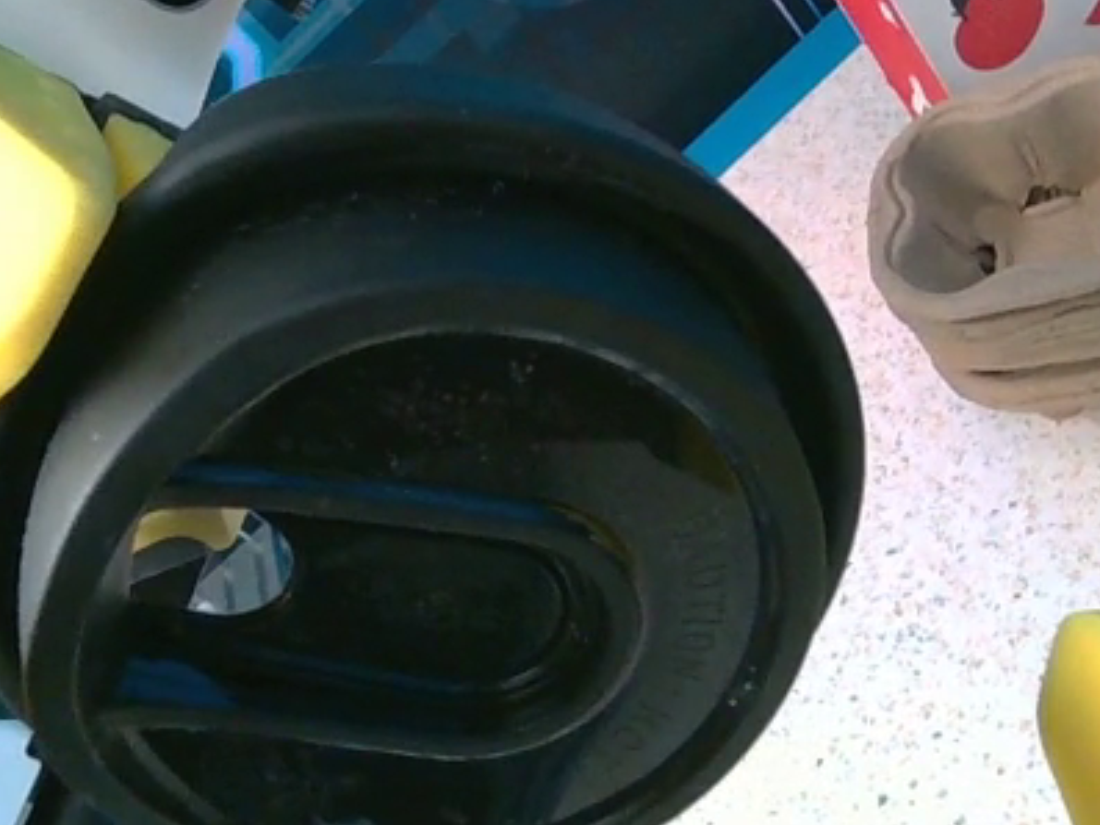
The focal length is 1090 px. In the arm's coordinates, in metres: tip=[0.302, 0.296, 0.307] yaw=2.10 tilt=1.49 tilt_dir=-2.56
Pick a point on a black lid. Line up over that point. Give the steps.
Black lid: pixel (430, 508)
Going straight down, the gripper lands at: (502, 668)
Error right in the picture ≈ 0.007 m, after correcting for the viewing angle (in raw pixels, the point is left of the landing spot)
Error up in the picture ≈ 0.000 m
Picture right, in the arm's axes = (cos(yaw), sin(yaw)) = (cos(2.10), sin(2.10)) = (-0.505, 0.863)
Picture up, in the arm's axes = (-sin(yaw), cos(yaw)) = (-0.863, -0.505)
Move = error right · picture right + error up · picture up = 0.007 · (-0.505, 0.863) + 0.000 · (-0.863, -0.505) = (-0.004, 0.006) m
Target = tip + move = (0.302, 0.296) + (-0.004, 0.006) = (0.298, 0.302) m
Length of the move = √((-0.004)² + 0.006²) = 0.007 m
Lined up before moving (within 0.02 m)? 0.007 < 0.02, so yes
